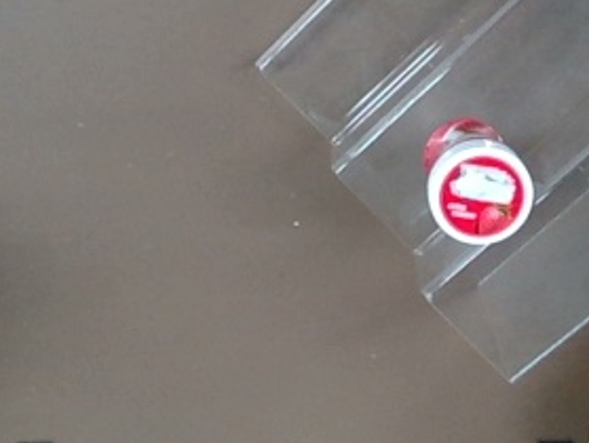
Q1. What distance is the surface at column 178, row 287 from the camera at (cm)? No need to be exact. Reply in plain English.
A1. In camera coordinates, the surface at column 178, row 287 has a depth of 65 centimetres.

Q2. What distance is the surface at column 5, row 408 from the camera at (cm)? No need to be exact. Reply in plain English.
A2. From the viewpoint of this photo, the surface at column 5, row 408 is 70 centimetres away.

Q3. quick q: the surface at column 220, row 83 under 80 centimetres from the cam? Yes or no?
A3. Yes.

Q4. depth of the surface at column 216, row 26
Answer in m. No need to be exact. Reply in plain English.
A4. The z-distance from the camera to the surface at column 216, row 26 is 0.58 metres.

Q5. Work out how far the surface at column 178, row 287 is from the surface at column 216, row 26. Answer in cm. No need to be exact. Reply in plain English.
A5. The actual distance between the surface at column 178, row 287 and the surface at column 216, row 26 is close to 20 centimetres.

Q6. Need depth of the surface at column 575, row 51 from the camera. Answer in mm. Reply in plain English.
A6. Measured from the camera, the surface at column 575, row 51 is 562 millimetres away.

